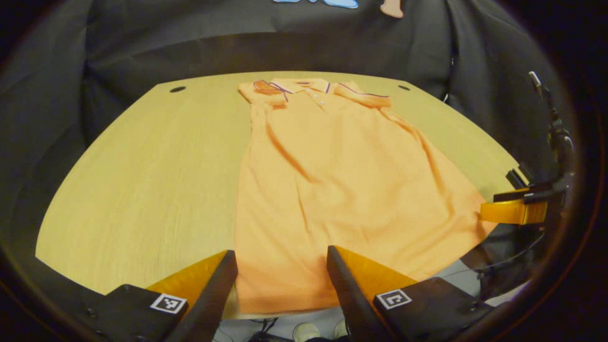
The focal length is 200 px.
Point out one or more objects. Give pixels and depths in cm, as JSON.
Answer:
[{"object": "smooth pale wood-grain table", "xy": [147, 182], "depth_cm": 20.5}, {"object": "shirt", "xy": [341, 182], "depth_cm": 24.2}]

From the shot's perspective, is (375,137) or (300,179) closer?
(300,179)

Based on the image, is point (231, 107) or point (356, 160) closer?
point (356, 160)

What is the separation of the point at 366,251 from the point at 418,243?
64 millimetres

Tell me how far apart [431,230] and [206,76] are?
2.741 ft

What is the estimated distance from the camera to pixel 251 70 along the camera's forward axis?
0.693m

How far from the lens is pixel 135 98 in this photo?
610 millimetres

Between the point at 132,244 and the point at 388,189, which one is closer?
the point at 132,244

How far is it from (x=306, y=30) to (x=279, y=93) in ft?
1.481

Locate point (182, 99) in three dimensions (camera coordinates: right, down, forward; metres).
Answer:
(-0.325, -0.221, 0.432)

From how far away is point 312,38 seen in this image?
0.640m

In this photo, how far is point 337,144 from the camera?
0.311m

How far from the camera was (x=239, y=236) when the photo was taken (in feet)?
0.563

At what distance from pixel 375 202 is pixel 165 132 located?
37.1 cm

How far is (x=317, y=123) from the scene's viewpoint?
36.4cm

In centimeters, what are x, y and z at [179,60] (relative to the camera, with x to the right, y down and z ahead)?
(-48.8, -50.9, 57.0)

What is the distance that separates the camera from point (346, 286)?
0.096m

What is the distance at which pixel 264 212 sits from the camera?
0.647 feet
